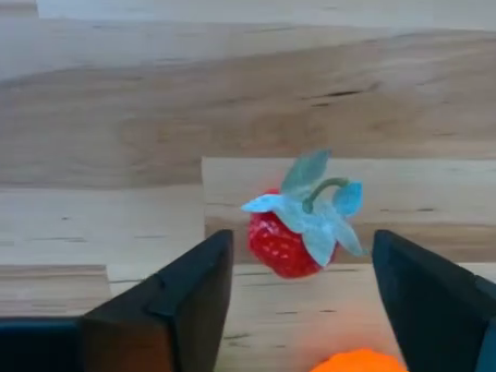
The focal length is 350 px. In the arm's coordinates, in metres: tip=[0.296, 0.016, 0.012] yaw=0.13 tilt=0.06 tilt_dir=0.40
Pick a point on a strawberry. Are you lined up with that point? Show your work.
Strawberry: at (292, 229)
Going straight down, the gripper lands at: (311, 248)
Offset right in the image ≈ -0.006 m
Offset up in the image ≈ 0.008 m
Image right, in the arm's axes = (cos(yaw), sin(yaw)) = (cos(0.13), sin(0.13)) = (0.992, 0.130)
Image up, in the arm's axes = (-sin(yaw), cos(yaw)) = (-0.130, 0.992)
Move = offset right × image right + offset up × image up = -0.006 × (0.992, 0.130) + 0.008 × (-0.130, 0.992) = (-0.007, 0.007) m
Goal = tip + move = (0.296, 0.016) + (-0.007, 0.007) = (0.289, 0.023) m
Distance to move = √((-0.007)² + 0.007²) = 0.010 m
Lined up (within 0.02 m)? 0.010 < 0.02, so yes
